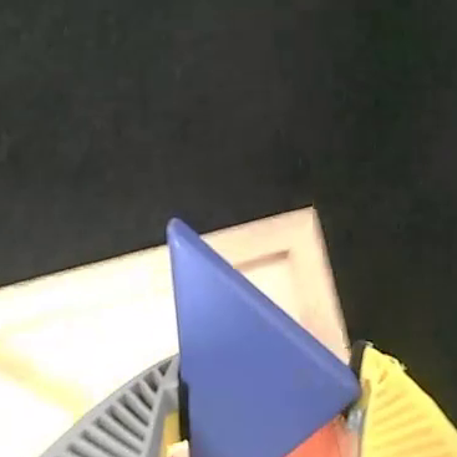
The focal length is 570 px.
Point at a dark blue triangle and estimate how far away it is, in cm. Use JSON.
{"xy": [265, 382], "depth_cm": 11.1}
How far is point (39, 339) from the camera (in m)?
0.163
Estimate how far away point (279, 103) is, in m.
0.179
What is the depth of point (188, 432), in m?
0.120
